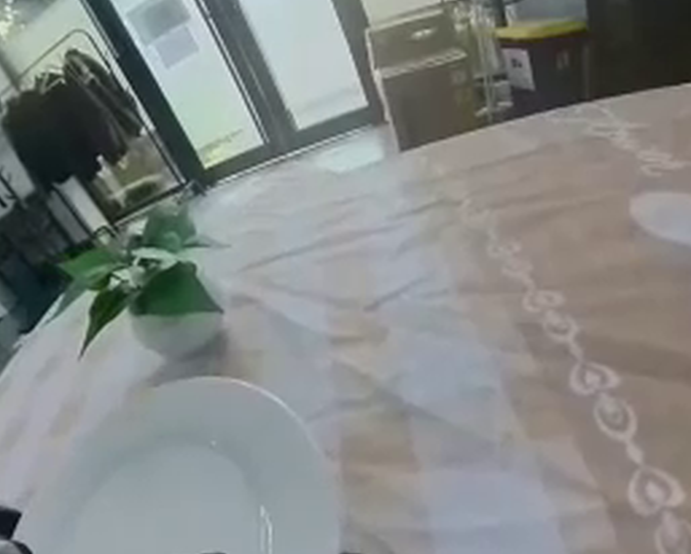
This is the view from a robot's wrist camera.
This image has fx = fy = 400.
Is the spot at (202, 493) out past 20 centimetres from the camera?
Nope
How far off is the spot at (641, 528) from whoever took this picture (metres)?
Depth: 0.098 metres.
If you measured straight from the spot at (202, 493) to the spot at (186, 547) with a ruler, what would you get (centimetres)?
Best guess: 2.0 centimetres.
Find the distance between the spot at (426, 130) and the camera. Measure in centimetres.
229.4 centimetres.
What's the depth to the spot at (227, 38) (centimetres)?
266.1 centimetres from the camera.
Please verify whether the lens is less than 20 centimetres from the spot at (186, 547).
Yep
